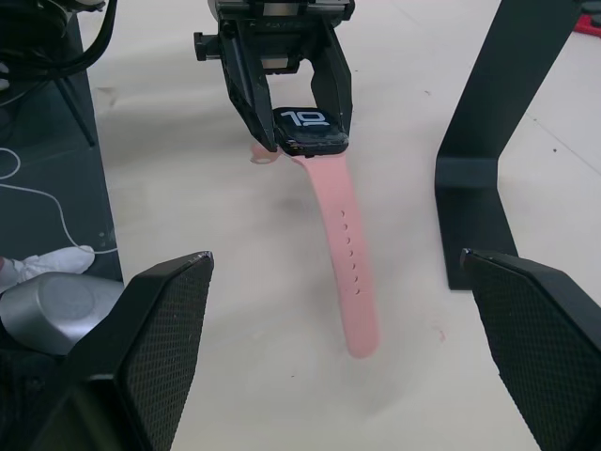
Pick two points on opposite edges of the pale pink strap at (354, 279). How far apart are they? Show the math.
True size ≈ 9.4 cm
Endpoints: (318, 157), (375, 350)
Apparent size = √((375 - 318)² + (350 - 157)²) = 201 px
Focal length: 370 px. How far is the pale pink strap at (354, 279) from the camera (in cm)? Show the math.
Depth = focal length · true size / apparent size = 370 · 9.4 / 201 = 17.3 cm
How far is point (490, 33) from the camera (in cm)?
21.1
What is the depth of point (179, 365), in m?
0.075
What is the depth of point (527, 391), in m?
0.074
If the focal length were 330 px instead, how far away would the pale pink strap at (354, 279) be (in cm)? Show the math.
Depth = focal length · true size / apparent size = 330 · 9.4 / 201 = 15.4 cm
